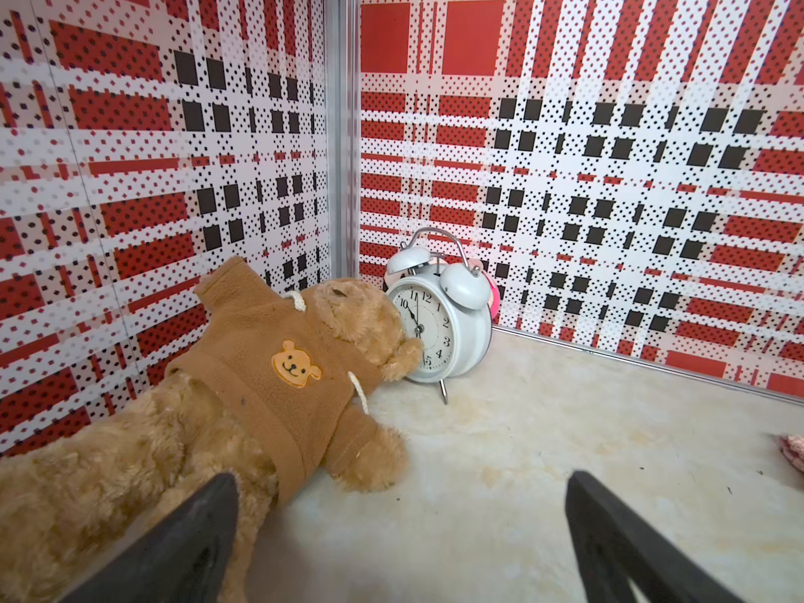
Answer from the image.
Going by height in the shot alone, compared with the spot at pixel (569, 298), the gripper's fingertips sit lower.
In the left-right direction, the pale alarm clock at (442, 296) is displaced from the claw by 1.6in right.
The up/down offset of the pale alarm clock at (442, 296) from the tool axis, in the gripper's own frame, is 2.0in down.
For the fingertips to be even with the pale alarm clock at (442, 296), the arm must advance 8.6in.
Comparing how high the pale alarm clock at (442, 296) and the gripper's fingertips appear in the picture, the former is higher.
